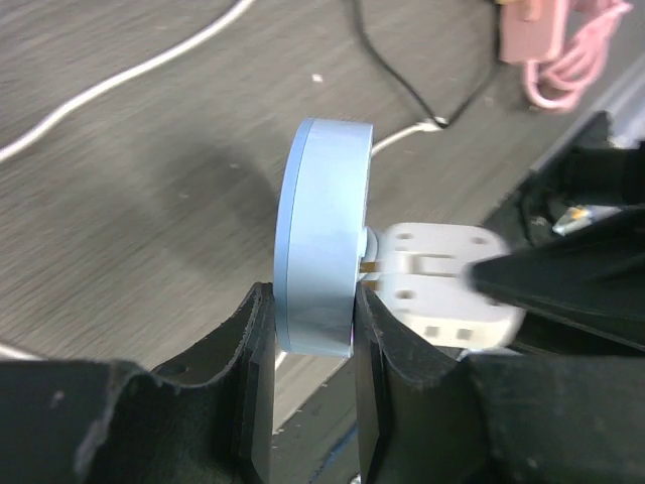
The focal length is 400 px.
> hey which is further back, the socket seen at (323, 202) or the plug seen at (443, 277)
The plug
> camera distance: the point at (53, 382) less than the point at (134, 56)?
Yes
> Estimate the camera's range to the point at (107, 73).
7.4 inches
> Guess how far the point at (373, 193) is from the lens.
11.7 inches
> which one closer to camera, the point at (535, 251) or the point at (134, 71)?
The point at (535, 251)
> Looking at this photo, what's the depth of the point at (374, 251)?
6.9 inches
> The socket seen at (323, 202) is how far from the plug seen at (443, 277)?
2.8 inches
